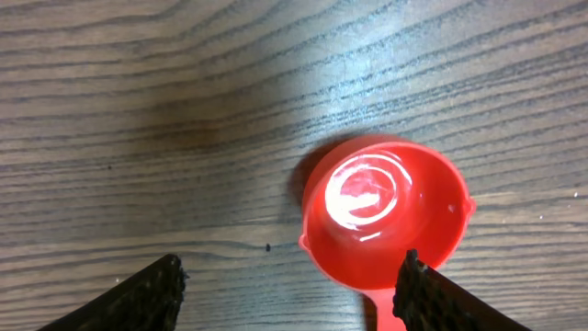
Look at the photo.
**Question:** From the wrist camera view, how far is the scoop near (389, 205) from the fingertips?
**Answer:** 2.5 inches

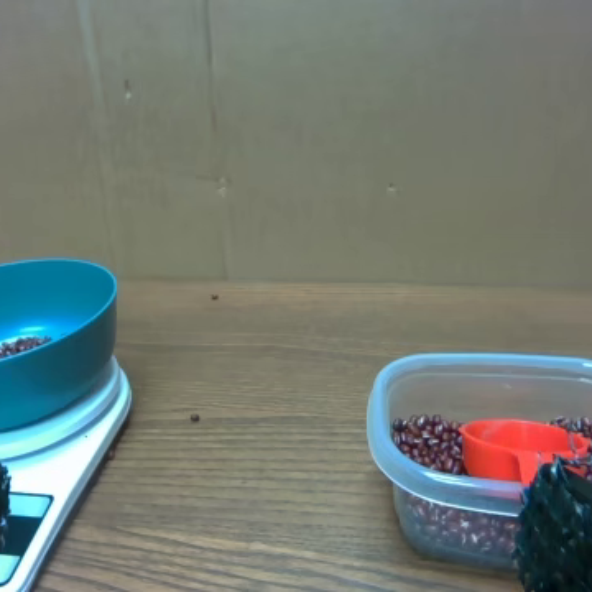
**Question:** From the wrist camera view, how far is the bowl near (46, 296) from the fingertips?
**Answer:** 16.1 inches

